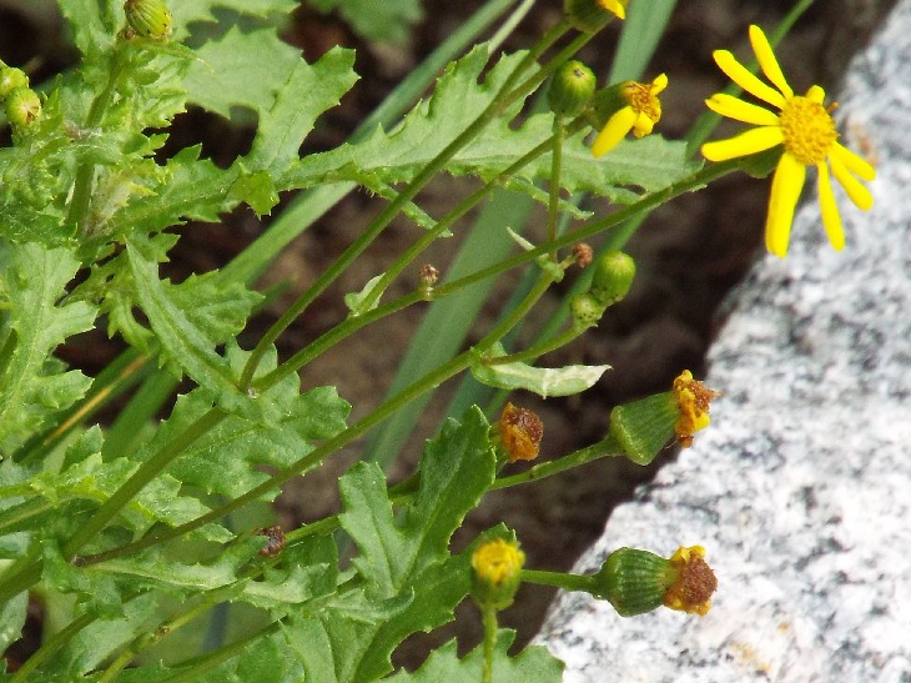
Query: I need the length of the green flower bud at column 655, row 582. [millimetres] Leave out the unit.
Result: 13
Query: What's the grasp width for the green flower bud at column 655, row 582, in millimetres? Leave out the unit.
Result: 6
